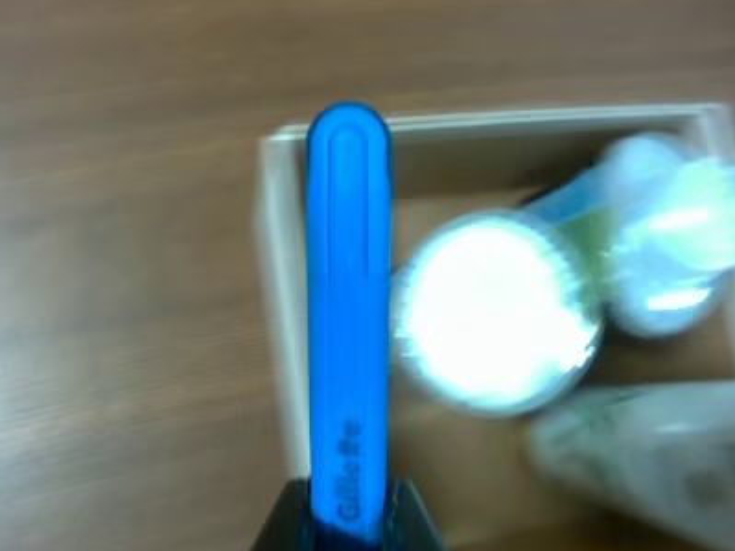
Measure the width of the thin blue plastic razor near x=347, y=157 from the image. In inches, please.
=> Around 0.4in.
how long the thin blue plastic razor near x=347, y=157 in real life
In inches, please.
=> Around 2.3in.
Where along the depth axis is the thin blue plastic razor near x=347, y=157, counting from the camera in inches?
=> Around 3.0in.
